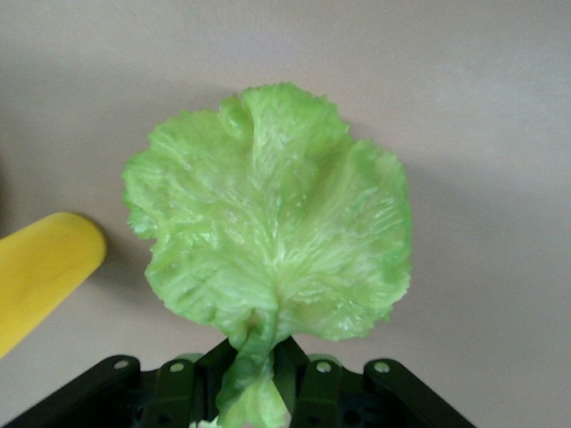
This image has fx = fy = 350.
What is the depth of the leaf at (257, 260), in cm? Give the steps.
True size ≈ 10.3 cm
Endpoints: (158, 297), (408, 206)
Size in the image = √((408 - 158)² + (297 - 206)²) = 266 px
Depth = focal length · true size / size in the image = 350 · 10.3 / 266 = 13.6 cm
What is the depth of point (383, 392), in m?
0.10
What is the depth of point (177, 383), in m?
0.10
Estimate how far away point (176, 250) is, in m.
0.13
